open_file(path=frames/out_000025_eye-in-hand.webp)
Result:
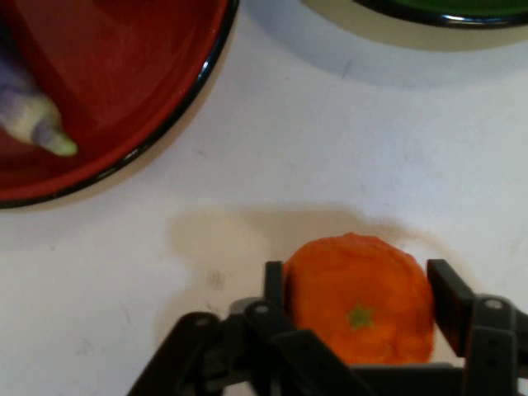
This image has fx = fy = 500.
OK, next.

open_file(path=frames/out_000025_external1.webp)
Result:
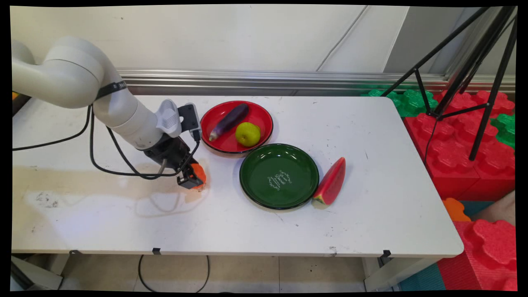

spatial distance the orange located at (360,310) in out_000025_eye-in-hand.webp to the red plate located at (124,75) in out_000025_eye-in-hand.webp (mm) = 174
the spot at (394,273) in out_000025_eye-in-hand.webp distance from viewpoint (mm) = 159
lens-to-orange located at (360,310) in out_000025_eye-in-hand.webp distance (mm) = 153
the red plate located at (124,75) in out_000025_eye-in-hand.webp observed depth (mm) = 256
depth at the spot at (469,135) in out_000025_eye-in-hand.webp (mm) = 239
